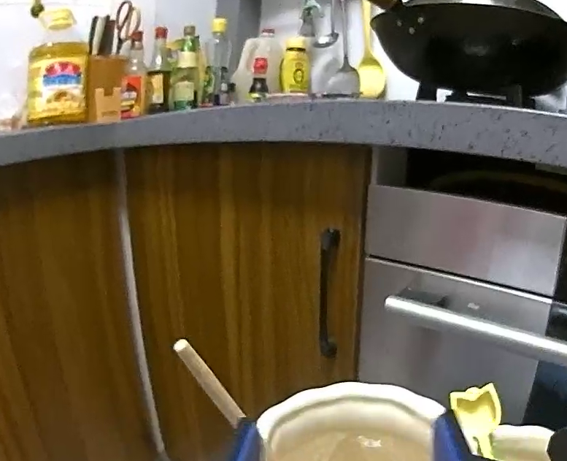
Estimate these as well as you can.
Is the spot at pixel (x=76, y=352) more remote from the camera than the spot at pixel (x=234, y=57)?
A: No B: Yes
A
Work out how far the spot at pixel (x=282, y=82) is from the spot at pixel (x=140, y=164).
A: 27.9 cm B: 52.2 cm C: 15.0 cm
B
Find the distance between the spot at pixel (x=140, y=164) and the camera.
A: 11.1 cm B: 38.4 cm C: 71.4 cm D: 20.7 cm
C
